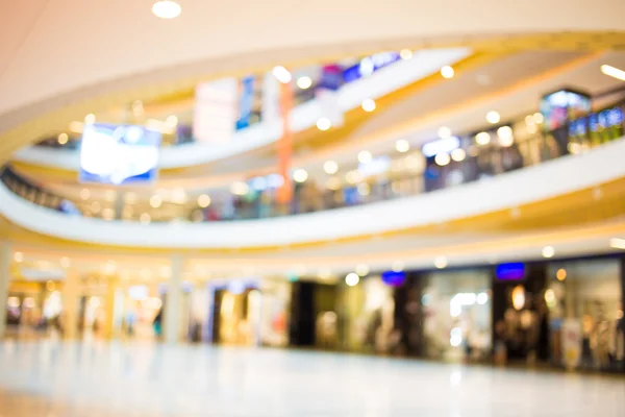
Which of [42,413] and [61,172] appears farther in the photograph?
[61,172]

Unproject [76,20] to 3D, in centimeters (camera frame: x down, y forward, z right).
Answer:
(-144, 482, -180)

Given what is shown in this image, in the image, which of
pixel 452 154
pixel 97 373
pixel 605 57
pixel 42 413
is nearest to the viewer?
pixel 42 413

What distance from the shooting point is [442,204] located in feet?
52.8

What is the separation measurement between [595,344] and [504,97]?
7.25 meters

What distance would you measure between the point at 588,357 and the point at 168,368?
11.6 metres

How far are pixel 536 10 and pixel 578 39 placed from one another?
28.1 inches

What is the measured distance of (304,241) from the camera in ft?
68.4

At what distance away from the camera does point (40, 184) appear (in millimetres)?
28875

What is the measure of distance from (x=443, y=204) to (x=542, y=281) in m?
5.27

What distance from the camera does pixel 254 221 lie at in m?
22.4

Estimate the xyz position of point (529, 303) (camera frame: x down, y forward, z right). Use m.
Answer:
(2.93, 19.41, 6.68)

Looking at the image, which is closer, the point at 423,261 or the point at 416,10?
the point at 416,10

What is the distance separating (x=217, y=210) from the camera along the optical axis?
27.3m

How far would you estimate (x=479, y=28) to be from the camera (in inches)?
194

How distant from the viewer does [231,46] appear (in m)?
5.19

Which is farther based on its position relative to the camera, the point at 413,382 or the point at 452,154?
the point at 452,154

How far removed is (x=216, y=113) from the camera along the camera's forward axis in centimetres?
1348

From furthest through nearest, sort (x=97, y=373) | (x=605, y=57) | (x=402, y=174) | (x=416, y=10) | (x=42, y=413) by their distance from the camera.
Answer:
(x=402, y=174) → (x=605, y=57) → (x=97, y=373) → (x=42, y=413) → (x=416, y=10)

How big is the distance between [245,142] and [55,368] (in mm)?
14224

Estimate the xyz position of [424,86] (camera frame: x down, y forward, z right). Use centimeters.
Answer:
(-349, 1798, 319)

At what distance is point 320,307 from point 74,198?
44.4ft

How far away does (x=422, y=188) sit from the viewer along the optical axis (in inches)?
806
